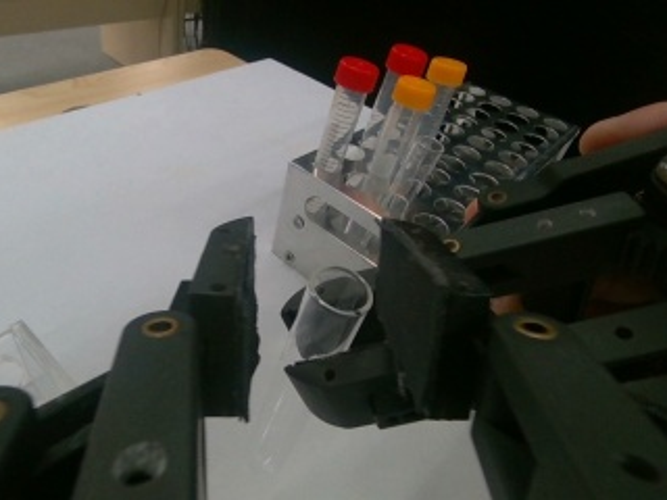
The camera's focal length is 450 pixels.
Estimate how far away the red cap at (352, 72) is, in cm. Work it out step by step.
Real size: about 2.0 cm
Opposite edges: (339, 68), (376, 81)
Size in pixels = sqrt((376 - 339)^2 + (81 - 68)^2) = 39 px
Distance = focal length * real size / size in pixels = 450 * 2.0 / 39 = 23.1 cm
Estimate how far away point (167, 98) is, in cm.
45.8
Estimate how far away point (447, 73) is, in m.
0.260
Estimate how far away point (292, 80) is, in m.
0.537
